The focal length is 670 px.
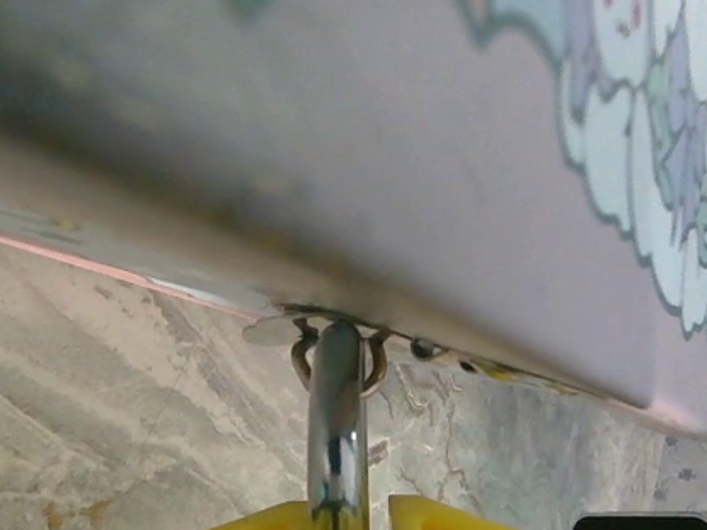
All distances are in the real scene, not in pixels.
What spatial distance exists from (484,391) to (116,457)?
0.489 ft

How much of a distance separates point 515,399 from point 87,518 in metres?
0.184

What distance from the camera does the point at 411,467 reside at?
0.626 feet

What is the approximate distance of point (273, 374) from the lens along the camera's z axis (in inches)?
5.36

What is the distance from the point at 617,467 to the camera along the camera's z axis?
42.2 cm

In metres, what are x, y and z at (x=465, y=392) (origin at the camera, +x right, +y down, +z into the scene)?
(0.036, 0.041, 0.216)

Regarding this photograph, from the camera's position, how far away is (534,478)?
0.285 metres

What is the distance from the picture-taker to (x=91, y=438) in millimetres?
102

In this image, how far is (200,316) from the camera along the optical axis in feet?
0.386

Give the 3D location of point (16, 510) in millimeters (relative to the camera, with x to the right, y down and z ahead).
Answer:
(-48, 35, 93)

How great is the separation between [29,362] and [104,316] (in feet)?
0.043

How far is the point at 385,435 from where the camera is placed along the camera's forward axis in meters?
0.176

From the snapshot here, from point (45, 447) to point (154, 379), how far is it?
0.81 inches

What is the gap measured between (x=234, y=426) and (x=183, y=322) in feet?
0.085

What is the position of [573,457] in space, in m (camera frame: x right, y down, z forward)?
(0.109, 0.096, 0.331)

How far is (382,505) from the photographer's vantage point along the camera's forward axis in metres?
0.082

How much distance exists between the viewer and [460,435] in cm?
21.7

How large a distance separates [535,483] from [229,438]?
200 millimetres
